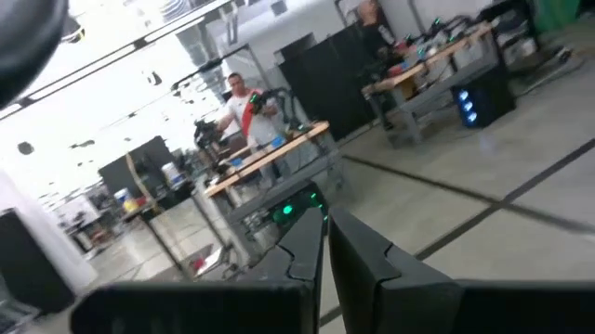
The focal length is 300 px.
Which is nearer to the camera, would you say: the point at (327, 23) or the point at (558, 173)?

The point at (558, 173)

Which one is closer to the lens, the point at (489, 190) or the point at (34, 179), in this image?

The point at (489, 190)

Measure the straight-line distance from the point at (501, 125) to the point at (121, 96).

~13.1 feet

